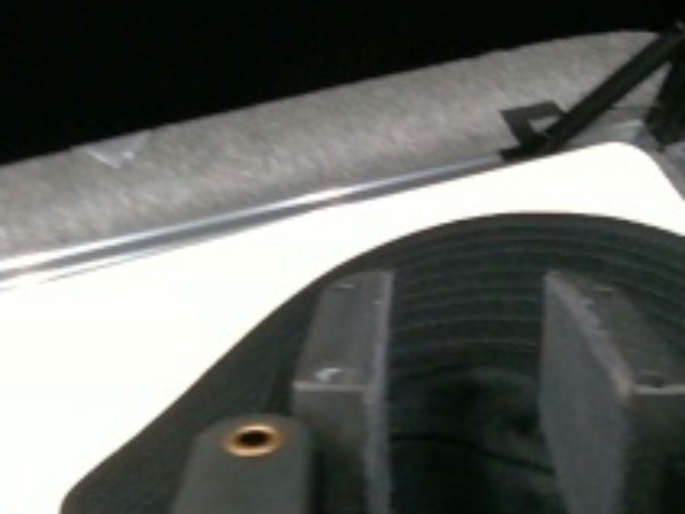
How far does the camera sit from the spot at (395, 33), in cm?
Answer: Approximately 118.1 cm
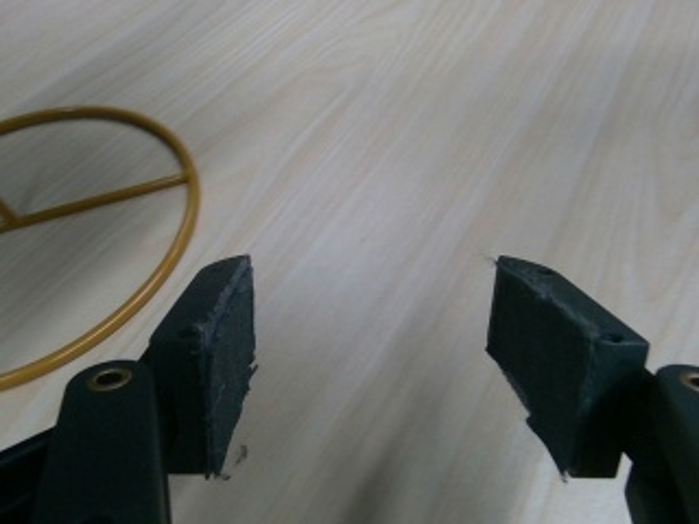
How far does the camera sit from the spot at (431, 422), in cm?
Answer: Approximately 15.1 cm
